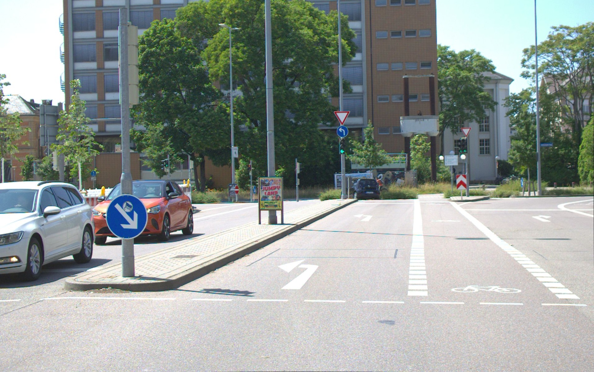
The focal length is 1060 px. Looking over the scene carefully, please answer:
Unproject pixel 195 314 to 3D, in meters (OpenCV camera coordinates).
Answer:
(-1.09, 1.44, 11.66)

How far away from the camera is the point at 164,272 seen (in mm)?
15057

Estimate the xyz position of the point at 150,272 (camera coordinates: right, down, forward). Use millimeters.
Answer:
(-2022, 1250, 14801)

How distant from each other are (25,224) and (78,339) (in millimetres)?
6058

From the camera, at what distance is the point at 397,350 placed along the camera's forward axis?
9305mm

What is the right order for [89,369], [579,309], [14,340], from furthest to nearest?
[579,309] > [14,340] > [89,369]

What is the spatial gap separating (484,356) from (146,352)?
9.54 ft

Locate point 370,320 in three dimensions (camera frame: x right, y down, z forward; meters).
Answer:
(0.79, 1.44, 11.12)

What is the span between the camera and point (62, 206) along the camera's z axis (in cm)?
1657

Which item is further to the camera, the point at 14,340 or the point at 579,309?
the point at 579,309

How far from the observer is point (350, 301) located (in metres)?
12.6

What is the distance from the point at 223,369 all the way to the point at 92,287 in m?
5.69

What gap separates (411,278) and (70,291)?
4.86m

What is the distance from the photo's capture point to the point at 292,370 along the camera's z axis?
826 cm

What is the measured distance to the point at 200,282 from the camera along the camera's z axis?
1486 cm

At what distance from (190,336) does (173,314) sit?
1527 millimetres

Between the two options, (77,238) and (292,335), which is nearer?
(292,335)

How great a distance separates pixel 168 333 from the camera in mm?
10257

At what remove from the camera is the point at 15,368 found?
8.46 metres

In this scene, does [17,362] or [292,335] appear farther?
[292,335]

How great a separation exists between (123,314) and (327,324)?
238 centimetres

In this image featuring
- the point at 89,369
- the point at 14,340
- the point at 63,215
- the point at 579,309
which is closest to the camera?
the point at 89,369

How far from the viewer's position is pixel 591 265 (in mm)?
17643
